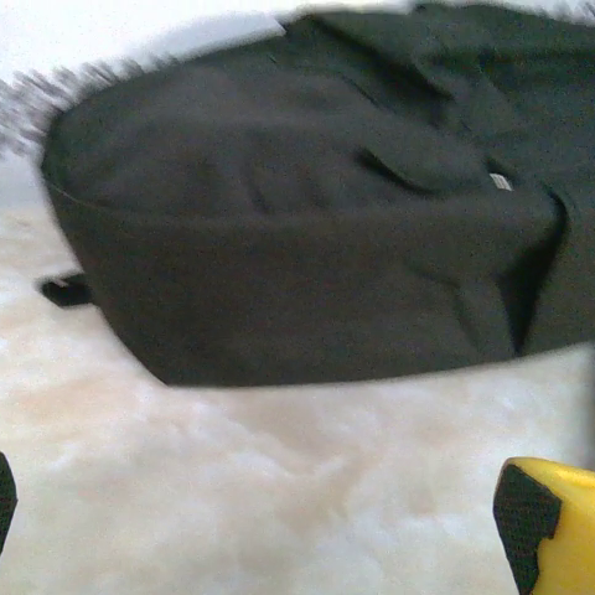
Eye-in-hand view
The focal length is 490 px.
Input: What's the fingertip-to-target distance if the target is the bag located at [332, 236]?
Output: Approx. 0.10 metres
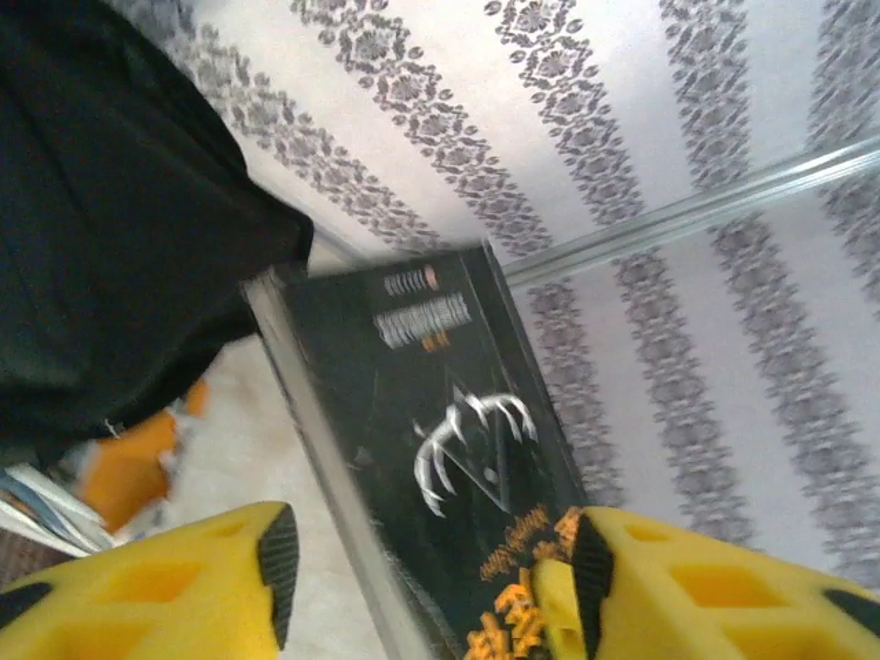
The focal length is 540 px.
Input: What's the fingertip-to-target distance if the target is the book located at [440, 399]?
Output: Approx. 0.13 metres
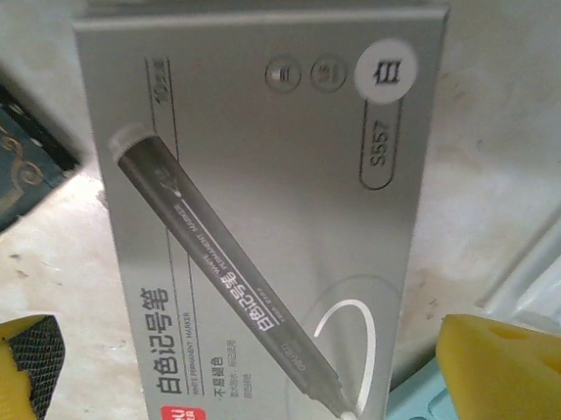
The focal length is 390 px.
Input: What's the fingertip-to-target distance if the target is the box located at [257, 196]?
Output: Approx. 0.03 metres
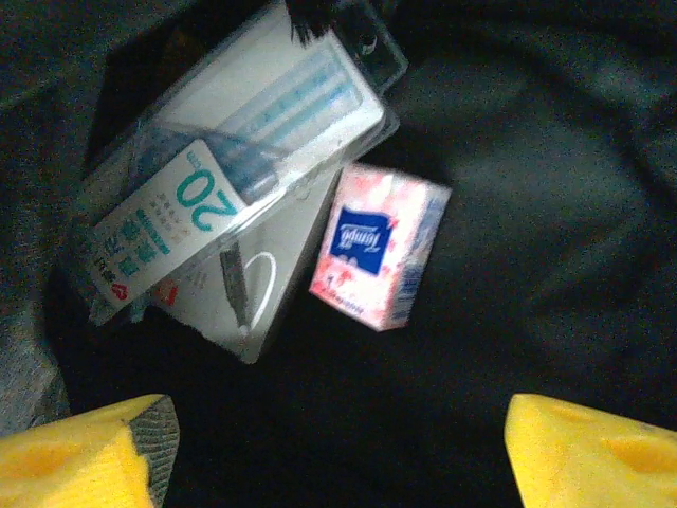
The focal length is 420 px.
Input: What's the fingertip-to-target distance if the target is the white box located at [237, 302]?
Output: Approx. 0.17 metres
